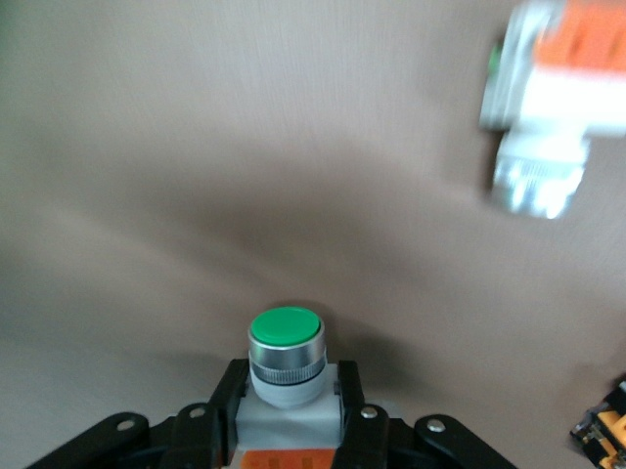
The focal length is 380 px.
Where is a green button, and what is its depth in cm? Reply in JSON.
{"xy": [286, 326], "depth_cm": 13.5}
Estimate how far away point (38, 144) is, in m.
0.14
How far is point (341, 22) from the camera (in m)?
0.13
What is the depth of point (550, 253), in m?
0.16
